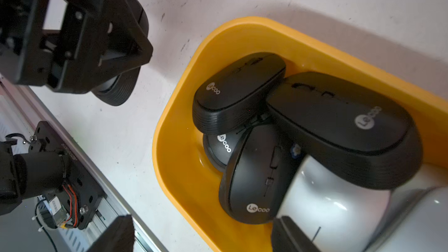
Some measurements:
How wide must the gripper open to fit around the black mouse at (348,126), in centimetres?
5.7 centimetres

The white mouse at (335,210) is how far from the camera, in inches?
5.8 inches

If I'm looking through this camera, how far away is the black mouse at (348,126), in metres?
0.132 metres

